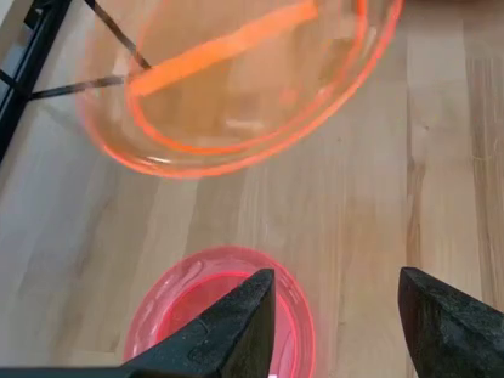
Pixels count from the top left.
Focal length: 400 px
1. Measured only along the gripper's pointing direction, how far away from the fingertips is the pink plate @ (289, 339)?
Approx. 13.6 cm.
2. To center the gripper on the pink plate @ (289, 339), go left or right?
Hmm, left.
